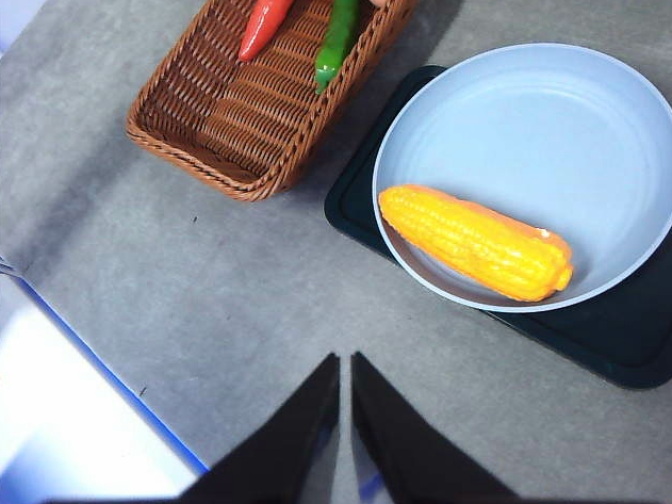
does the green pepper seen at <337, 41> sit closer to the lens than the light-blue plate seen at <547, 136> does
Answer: No
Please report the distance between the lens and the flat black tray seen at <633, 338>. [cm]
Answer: 28.7
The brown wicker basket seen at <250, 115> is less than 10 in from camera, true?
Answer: No
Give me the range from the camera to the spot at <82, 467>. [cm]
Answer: 40.1
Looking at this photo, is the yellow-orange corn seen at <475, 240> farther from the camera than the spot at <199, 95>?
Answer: No
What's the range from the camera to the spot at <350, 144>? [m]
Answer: 0.420
